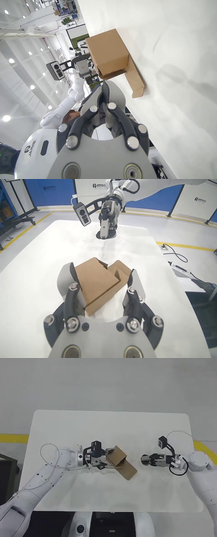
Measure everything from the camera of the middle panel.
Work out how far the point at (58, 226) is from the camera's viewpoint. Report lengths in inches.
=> approximately 17.6 inches
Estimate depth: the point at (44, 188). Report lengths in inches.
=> approximately 84.5 inches
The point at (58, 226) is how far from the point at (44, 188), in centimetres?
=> approximately 315.2 centimetres
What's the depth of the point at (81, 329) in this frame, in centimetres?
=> approximately 5.6 centimetres
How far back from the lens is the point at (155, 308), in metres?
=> approximately 0.203 metres
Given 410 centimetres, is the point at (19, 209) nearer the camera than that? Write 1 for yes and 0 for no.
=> 1
